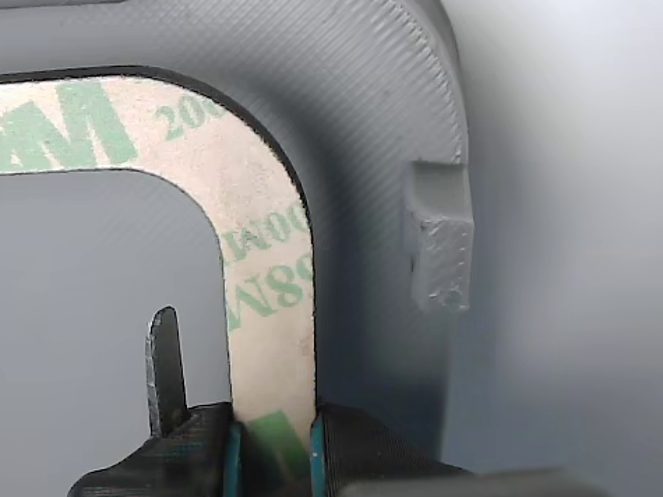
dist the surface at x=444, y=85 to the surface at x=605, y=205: 2.8 in
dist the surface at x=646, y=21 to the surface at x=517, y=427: 3.6 in
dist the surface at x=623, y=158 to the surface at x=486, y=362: 2.0 in
